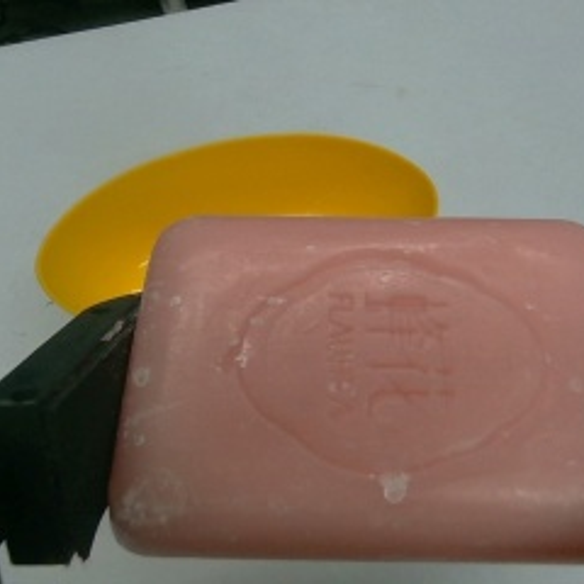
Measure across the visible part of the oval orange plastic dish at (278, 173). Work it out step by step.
True size ~ 12.2 cm
Opposite edges: (37, 257), (401, 157)
Size in the image = sqrt((401 - 37)**2 + (257 - 157)**2) = 377 px
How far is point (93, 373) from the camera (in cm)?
7.0
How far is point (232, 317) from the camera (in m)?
0.076
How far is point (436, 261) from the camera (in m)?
0.079
